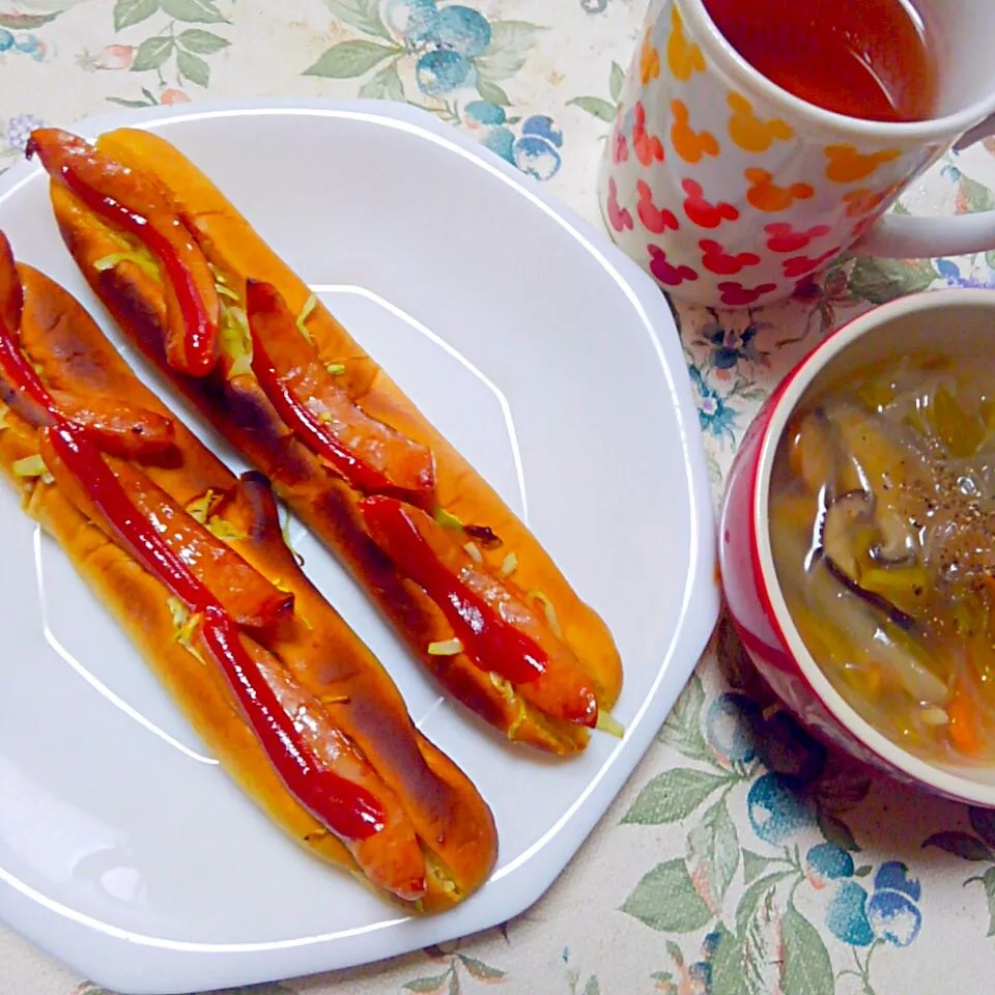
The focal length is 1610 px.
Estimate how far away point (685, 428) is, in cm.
40.1
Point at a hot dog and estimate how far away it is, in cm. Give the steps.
Pixel: (335, 439)
Opposite edges: (60, 134), (615, 730)
Size in the image = sqrt((615 - 60)^2 + (730 - 134)^2) = 814 px
True size ≈ 19.5 cm
Depth = focal length * true size / size in the image = 1610 * 19.5 / 814 = 38.6 cm
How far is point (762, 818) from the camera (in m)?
0.394
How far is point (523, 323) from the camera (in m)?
0.413
